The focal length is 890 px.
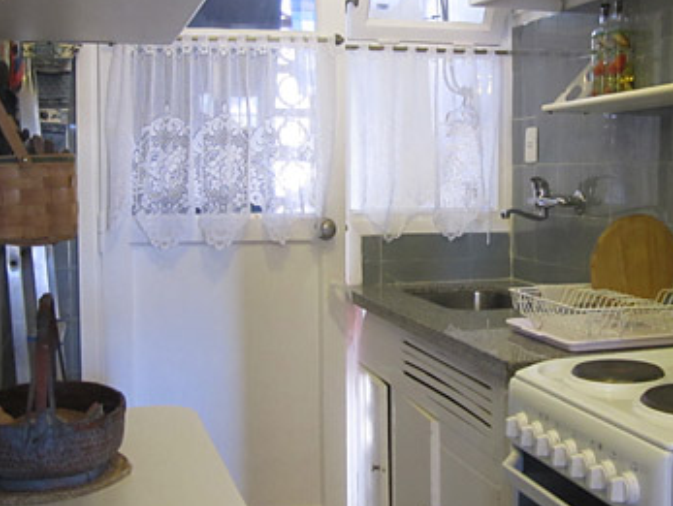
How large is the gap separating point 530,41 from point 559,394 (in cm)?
173

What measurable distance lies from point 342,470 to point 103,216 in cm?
121

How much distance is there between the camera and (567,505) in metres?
1.58

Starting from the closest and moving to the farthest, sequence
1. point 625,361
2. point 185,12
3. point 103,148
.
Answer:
point 185,12 < point 625,361 < point 103,148

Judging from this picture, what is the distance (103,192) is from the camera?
295cm

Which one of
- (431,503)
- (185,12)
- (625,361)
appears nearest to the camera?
(185,12)

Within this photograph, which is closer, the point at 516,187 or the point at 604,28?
the point at 604,28

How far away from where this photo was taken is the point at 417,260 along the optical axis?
10.4 ft

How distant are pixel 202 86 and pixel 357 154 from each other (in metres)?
0.58

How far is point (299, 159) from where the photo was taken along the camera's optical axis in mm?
3047

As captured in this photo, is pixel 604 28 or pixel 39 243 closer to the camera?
pixel 39 243

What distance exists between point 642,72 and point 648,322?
2.50ft

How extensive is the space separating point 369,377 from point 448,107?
0.98m

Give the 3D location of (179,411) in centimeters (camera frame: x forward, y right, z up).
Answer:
(190, -32, -33)

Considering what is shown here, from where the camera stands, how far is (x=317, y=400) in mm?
3234

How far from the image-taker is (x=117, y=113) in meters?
2.90

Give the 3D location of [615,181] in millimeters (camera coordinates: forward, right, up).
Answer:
(2537, 817, 209)

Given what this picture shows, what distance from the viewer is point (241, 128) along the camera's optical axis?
2986 mm

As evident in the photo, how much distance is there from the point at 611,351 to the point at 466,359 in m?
0.34

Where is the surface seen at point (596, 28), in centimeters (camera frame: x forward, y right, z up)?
(256, 77, 67)

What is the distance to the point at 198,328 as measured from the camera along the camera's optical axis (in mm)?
3136

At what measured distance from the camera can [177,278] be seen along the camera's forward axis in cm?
310

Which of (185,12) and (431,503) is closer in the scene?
(185,12)
